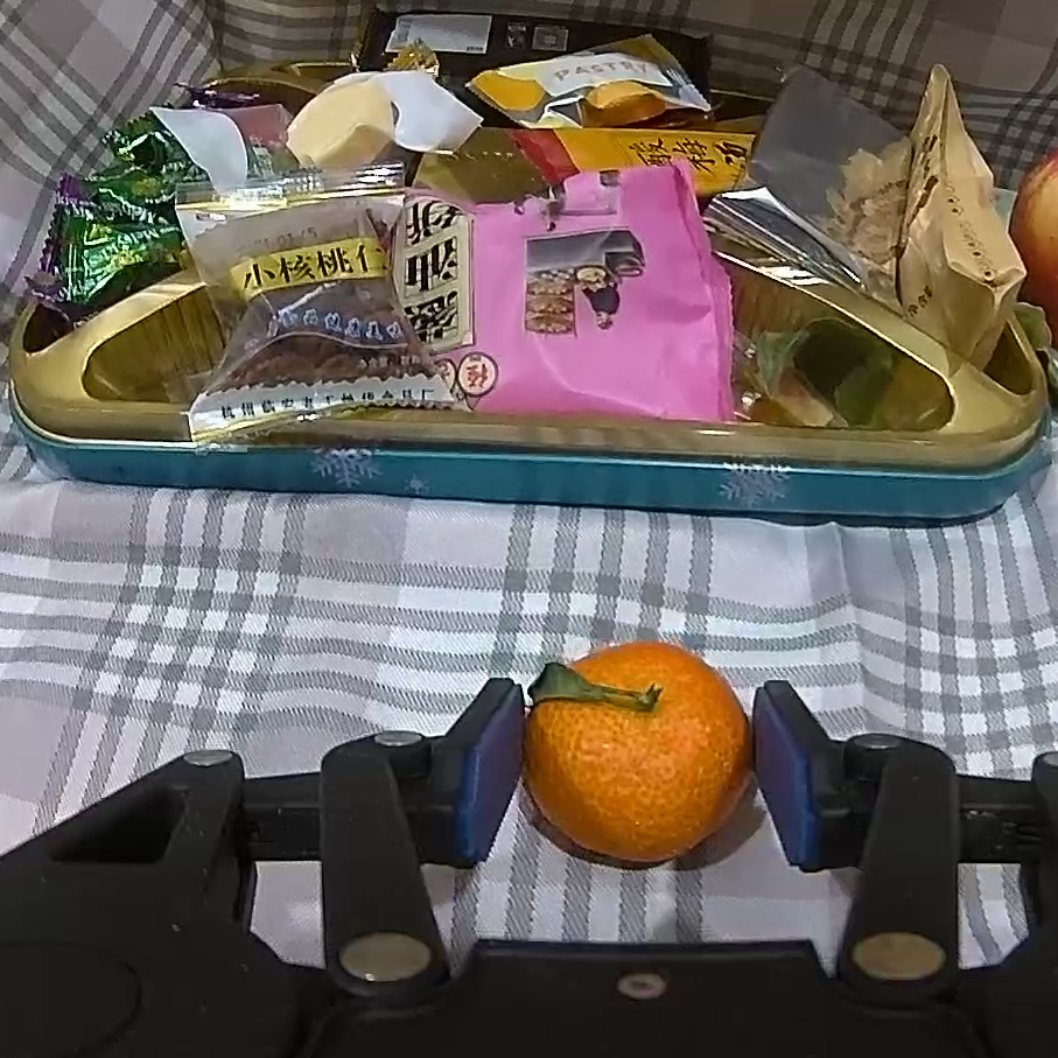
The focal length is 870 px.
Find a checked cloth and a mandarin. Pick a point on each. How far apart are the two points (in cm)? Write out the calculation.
Checked cloth: pixel (288, 602), depth ≈ 19.1 cm
Mandarin: pixel (637, 749), depth ≈ 13.8 cm
Offset in the image plane ≈ 8.4 cm
Depth offset = 19.1 - 13.8 = 5.3 cm
Total distance = sqrt(offset in the image plane^2 + depth offset^2) = sqrt(8.4^2 + 5.3^2) = 9.9 cm
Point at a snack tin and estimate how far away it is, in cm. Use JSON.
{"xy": [522, 470], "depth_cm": 20.6}
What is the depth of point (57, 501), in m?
0.195
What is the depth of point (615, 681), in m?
0.147
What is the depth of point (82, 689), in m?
0.168
